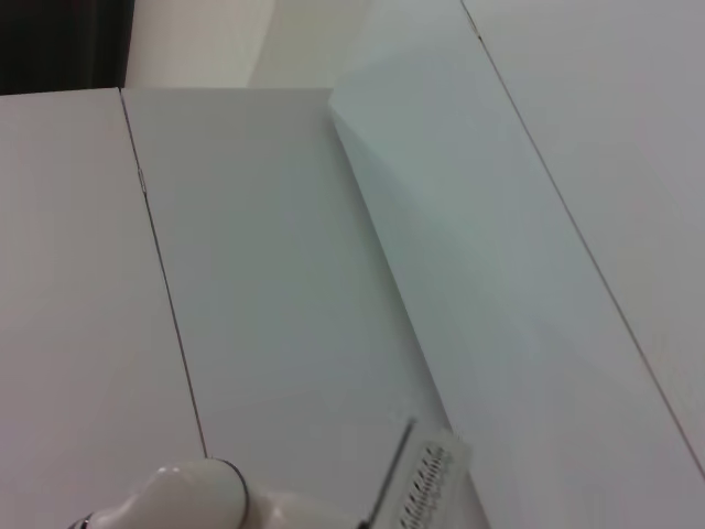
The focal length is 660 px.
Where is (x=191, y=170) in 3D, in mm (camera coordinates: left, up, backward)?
(264, 150, -1047)

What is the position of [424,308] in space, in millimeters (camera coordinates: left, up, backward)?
(-98, -64, -1015)

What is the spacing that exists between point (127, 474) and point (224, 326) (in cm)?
22.8

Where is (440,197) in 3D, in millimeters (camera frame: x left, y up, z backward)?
(-115, 98, -958)

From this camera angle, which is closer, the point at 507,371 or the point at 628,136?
the point at 628,136

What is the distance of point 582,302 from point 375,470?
1.246ft

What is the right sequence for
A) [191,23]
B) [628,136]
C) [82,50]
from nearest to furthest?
[628,136] → [191,23] → [82,50]

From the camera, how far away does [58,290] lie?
0.90 m

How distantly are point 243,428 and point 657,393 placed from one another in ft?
1.68

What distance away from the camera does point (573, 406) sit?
2.536ft

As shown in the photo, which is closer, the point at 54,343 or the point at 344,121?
the point at 54,343

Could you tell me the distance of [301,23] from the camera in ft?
4.53

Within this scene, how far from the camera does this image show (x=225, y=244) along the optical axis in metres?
1.01

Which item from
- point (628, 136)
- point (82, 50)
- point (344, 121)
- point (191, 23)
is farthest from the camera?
point (82, 50)

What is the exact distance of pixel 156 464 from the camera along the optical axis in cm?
84.8

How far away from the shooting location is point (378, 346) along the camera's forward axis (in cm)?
101.2

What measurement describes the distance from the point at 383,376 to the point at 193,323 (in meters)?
0.29

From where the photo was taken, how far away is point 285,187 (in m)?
1.09

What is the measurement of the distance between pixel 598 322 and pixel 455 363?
0.875 feet

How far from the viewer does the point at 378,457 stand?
3.088ft

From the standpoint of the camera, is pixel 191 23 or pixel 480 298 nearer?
pixel 480 298

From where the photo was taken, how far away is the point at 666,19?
25.24 inches

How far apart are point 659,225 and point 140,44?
2456 mm
